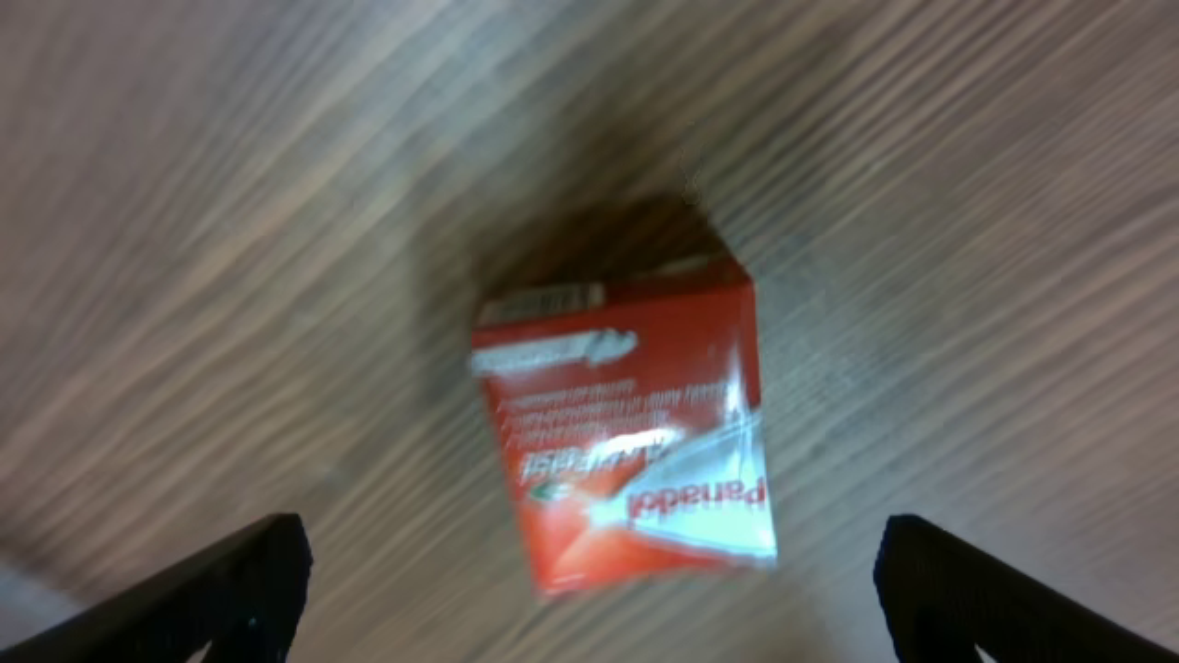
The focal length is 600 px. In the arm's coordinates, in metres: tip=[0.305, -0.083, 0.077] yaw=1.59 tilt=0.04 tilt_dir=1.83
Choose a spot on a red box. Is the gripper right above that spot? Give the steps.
Red box: at (616, 361)
Going straight down, the gripper lands at: (577, 380)
Offset right in the picture ≈ 0.009 m
Offset up in the picture ≈ 0.005 m
Picture right, in the arm's axes = (cos(yaw), sin(yaw)) = (cos(1.59), sin(1.59)) = (-0.019, 1.000)
Picture up, in the arm's axes = (-sin(yaw), cos(yaw)) = (-1.000, -0.019)
Move = offset right * picture right + offset up * picture up = 0.009 * (-0.019, 1.000) + 0.005 * (-1.000, -0.019) = (-0.005, 0.009) m
New position = tip + move = (0.305, -0.083) + (-0.005, 0.009) = (0.300, -0.074) m
Distance to move = sqrt((-0.005)^2 + 0.009^2) = 0.010 m
Lined up (within 0.02 m)? 0.010 < 0.02, so yes
